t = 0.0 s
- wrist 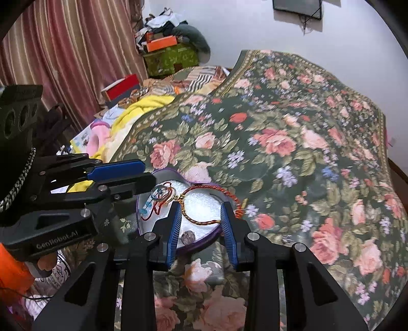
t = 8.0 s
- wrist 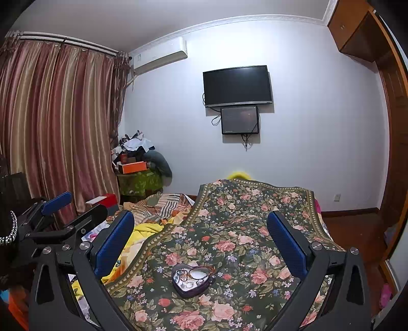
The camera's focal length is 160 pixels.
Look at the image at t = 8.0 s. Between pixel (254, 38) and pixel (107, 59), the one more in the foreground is pixel (254, 38).
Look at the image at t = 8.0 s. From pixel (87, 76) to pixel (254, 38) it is 2150 millimetres.
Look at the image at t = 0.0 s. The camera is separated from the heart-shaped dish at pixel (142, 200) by 171 millimetres.
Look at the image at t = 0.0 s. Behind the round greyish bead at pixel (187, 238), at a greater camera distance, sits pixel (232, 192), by 51 millimetres.
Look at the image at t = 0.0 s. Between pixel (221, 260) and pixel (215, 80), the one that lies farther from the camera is pixel (215, 80).
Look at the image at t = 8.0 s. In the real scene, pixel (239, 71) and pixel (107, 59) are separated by 1958 millimetres, point to point.
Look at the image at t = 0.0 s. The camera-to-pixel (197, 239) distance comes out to 134 millimetres.
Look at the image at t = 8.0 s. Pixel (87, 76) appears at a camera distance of 1418 millimetres.
